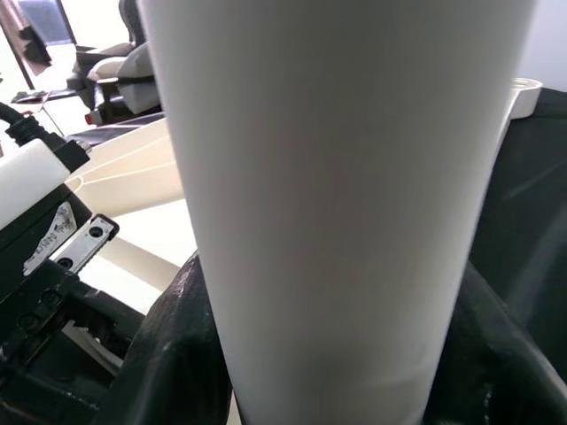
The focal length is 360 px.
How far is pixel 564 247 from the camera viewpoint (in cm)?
29.0

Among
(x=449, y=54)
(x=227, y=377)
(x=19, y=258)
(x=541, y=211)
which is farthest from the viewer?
(x=541, y=211)

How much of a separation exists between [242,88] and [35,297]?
119mm

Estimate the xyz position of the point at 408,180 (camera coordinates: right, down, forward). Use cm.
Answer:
(1.7, -0.4, 4.8)

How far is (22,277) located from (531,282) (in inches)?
11.83

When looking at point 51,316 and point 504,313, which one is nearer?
point 504,313

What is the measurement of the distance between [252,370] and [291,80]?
4.5 centimetres

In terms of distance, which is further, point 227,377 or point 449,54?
point 227,377

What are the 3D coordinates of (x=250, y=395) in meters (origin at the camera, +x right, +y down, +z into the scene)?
(-0.006, 0.032, 0.061)

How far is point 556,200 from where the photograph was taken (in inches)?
13.59

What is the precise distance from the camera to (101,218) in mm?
153

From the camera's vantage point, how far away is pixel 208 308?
6.1cm

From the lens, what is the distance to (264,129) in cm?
4.5

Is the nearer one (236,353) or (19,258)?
(236,353)

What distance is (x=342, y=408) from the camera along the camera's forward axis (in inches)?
2.23

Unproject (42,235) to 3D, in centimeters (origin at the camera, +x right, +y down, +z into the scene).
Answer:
(-7.8, 0.8, 11.6)

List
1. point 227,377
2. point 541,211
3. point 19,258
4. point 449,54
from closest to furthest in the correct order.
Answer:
point 449,54, point 227,377, point 19,258, point 541,211

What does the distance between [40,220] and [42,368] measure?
0.055 metres

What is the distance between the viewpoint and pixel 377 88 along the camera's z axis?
0.042m

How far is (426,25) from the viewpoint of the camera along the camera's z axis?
39mm

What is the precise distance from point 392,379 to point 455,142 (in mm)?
36

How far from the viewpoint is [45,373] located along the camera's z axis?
12.7cm

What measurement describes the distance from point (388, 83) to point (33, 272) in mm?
125
